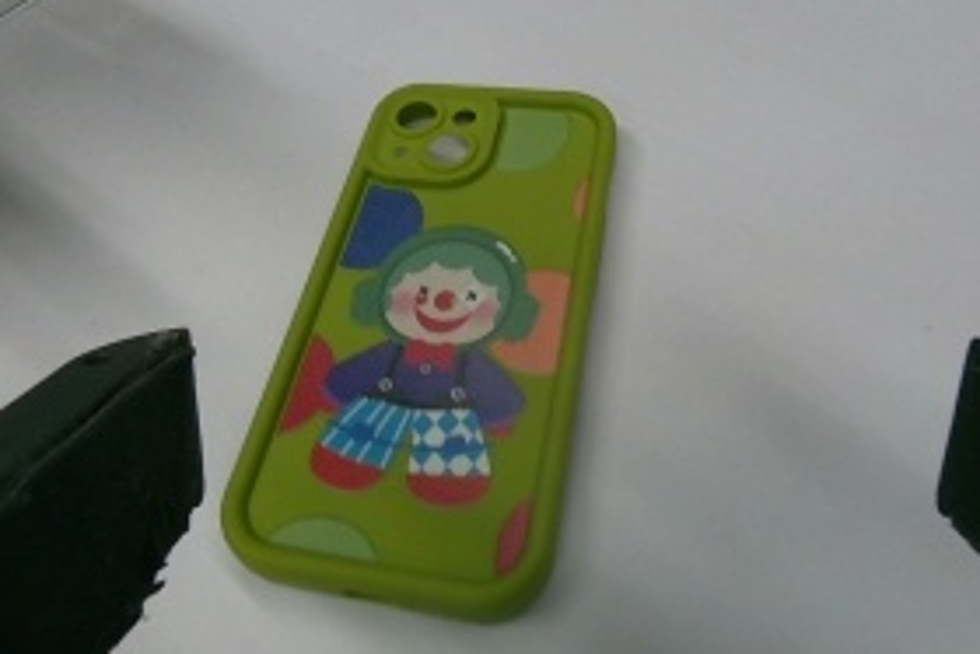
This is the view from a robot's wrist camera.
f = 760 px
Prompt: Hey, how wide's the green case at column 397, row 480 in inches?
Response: 3

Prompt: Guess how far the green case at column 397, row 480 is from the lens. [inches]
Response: 7

